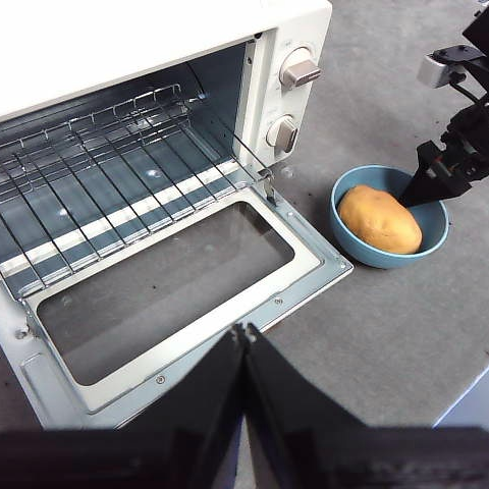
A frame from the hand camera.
In the real world, the longest dimension of the potato @ (374,216) is about 9.1 cm.
The potato @ (374,216) is roughly 5.5 cm across.
The 3D distance between the blue bowl @ (431,216) and the rack @ (83,196) comes to 36.3 cm.
